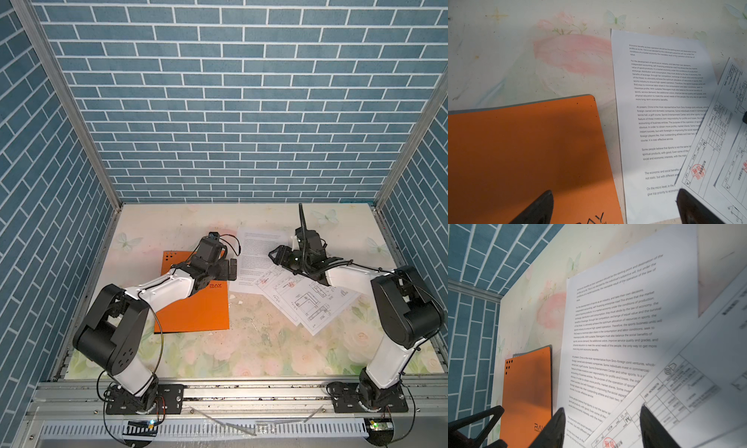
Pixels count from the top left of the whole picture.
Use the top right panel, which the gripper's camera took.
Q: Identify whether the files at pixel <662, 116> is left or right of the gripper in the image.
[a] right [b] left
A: [a] right
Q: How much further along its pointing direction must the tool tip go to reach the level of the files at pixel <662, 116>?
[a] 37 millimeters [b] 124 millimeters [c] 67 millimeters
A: [b] 124 millimeters
